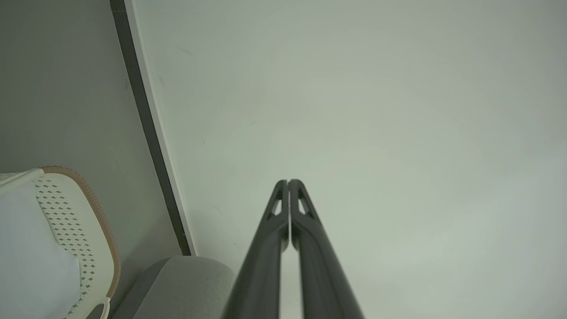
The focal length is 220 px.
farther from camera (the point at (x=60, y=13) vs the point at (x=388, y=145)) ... point at (x=388, y=145)
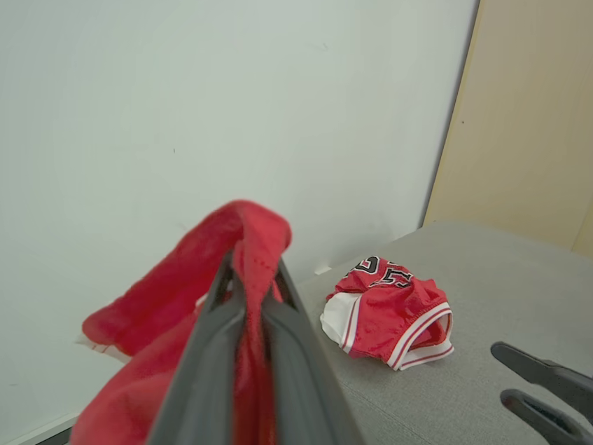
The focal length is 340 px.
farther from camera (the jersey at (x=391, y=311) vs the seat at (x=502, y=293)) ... seat
